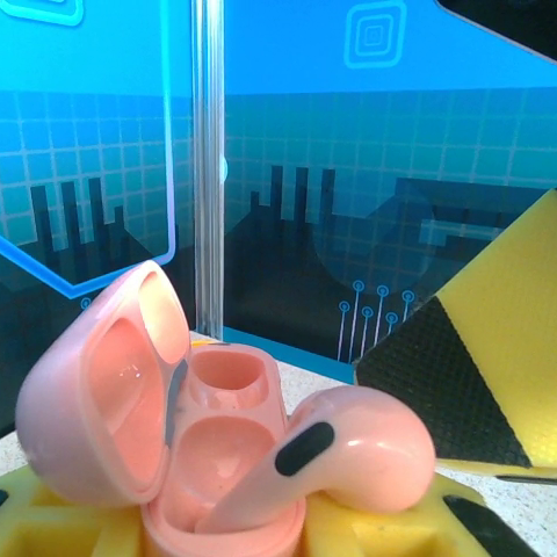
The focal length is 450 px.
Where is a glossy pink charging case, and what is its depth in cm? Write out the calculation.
Position in the image: (99, 440)
Edge pixels: (58, 339), (299, 536)
Span in the image = √((299 - 58)² + (536 - 339)²) = 311 px
True span ≈ 4.5 cm
Depth = focal length · true span / span in the image = 450 · 4.5 / 311 = 6.5 cm
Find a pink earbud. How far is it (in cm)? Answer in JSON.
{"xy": [357, 446], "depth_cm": 6.0}
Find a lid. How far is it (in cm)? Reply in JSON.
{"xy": [92, 406], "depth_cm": 6.1}
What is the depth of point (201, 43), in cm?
68.9
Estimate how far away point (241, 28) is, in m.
0.680
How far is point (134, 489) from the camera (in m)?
0.064
